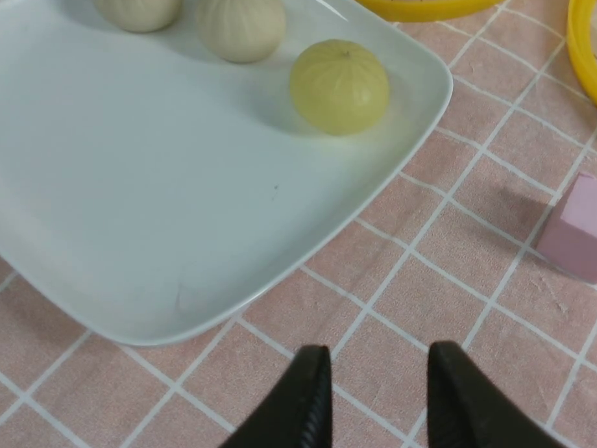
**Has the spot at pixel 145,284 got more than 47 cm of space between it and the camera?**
No

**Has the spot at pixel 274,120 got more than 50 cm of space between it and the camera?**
No

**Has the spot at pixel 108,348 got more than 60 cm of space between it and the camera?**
No

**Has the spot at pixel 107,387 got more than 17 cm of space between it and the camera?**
Yes

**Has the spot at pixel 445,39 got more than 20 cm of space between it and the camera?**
Yes

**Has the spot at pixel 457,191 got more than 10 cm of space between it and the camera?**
Yes

